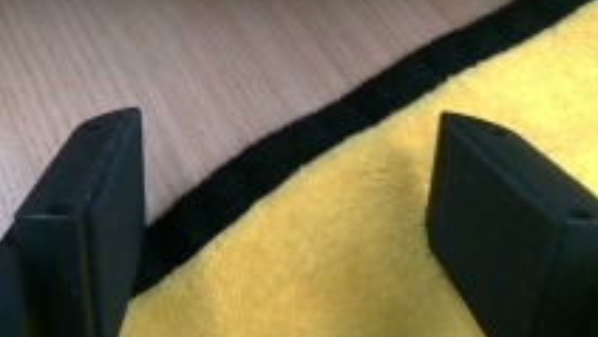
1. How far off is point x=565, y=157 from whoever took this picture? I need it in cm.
roughly 12.5 cm
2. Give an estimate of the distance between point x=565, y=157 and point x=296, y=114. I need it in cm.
roughly 5.3 cm
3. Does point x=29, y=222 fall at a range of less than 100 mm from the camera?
yes
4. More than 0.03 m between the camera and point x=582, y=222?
yes
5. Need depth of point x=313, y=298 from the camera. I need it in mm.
roughly 112 mm
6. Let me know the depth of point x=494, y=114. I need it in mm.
roughly 128 mm
